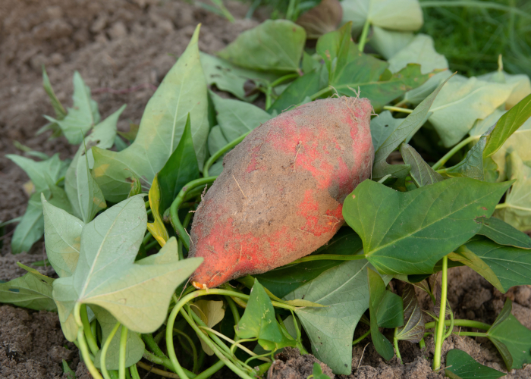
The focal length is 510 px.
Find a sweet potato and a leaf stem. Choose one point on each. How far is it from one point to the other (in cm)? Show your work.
Sweet potato: at (282, 189), depth ≈ 31.1 cm
Leaf stem: at (441, 314), depth ≈ 32.0 cm
Gap in the image plane ≈ 12.7 cm
Depth gap = 32.0 - 31.1 = 0.9 cm
Total distance = √(gap in the image plane² + depth gap²) = √(12.7² + 0.9²) = 12.7 cm
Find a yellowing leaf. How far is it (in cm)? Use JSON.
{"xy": [155, 212], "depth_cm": 31.4}
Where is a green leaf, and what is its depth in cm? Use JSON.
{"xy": [159, 129], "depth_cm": 37.5}
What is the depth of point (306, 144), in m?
0.321
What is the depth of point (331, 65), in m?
0.406
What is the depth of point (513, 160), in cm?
39.1
